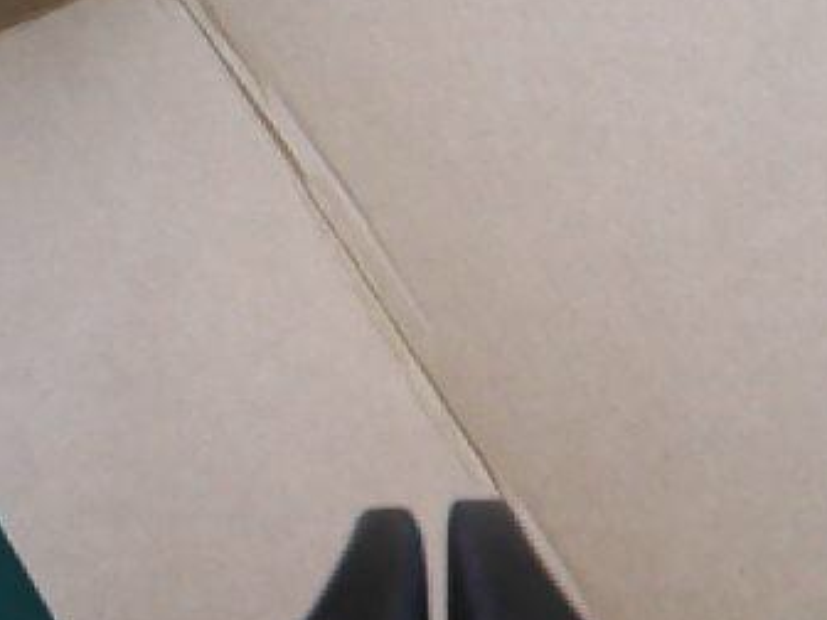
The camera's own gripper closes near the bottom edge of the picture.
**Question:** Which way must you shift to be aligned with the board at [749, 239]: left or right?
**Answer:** right

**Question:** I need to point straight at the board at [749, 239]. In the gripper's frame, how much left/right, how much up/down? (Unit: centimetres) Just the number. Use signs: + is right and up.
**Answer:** (7.9, -2.3)

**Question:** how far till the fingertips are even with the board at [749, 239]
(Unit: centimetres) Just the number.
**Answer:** 17.4

